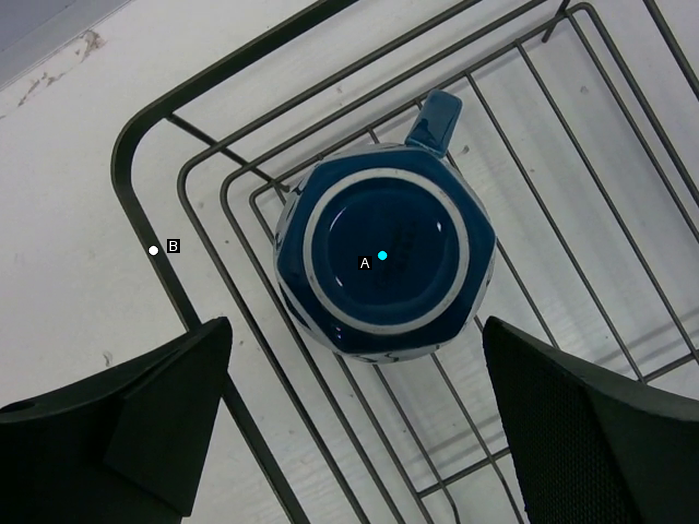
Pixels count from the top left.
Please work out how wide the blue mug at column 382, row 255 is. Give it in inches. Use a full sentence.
A grasp on the blue mug at column 382, row 255 requires a jaw opening of about 2.5 in.
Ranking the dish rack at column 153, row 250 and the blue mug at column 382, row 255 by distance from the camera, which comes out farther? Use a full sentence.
Of the dish rack at column 153, row 250 and the blue mug at column 382, row 255, the camera is farther from the dish rack.
